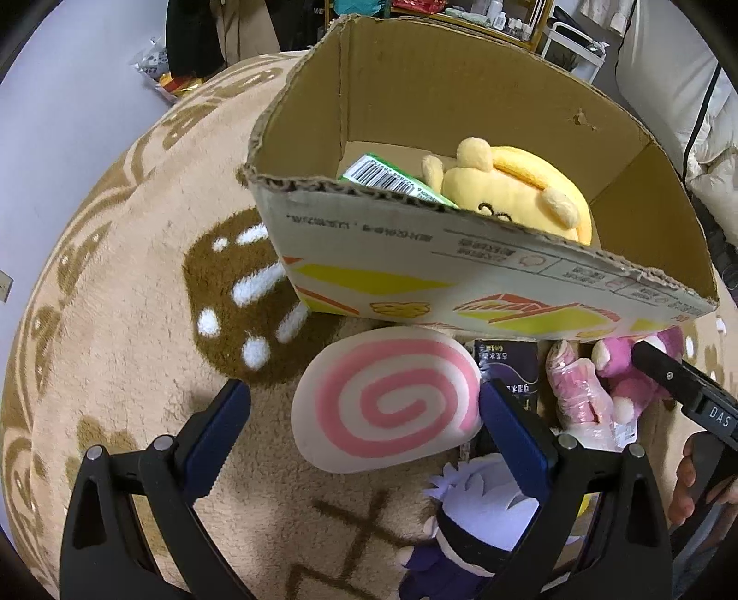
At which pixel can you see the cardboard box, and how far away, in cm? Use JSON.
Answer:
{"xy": [461, 277], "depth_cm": 8.8}

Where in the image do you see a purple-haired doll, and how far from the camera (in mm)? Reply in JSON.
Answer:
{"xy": [474, 513], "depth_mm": 95}

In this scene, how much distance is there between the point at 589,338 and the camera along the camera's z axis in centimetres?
14.3

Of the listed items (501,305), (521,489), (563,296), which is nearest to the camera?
(521,489)

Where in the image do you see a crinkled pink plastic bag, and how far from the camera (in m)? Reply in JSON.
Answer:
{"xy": [579, 392], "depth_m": 0.117}

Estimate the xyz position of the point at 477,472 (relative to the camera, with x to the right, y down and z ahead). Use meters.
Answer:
(0.054, 0.081, 0.110)

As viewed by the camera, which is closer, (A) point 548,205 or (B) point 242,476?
(A) point 548,205

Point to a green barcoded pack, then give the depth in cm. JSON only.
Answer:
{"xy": [392, 180], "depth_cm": 12.0}

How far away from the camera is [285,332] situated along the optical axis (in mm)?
157

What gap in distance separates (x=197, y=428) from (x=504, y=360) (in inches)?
5.42

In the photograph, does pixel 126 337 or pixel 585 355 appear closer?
pixel 126 337

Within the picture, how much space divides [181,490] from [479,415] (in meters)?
0.11

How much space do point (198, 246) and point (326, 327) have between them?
104mm

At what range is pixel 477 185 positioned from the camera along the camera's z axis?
12.6 centimetres

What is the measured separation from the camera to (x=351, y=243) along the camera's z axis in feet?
0.25

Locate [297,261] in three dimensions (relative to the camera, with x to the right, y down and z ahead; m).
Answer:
(-0.023, -0.013, 0.094)

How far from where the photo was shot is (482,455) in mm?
117

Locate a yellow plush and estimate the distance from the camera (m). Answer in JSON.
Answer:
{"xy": [516, 185], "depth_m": 0.115}

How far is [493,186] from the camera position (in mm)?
121

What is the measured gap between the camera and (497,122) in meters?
0.16

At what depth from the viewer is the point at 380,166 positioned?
12.3 centimetres

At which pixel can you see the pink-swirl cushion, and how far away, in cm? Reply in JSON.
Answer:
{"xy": [384, 406], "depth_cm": 10.2}

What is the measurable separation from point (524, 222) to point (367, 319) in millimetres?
99
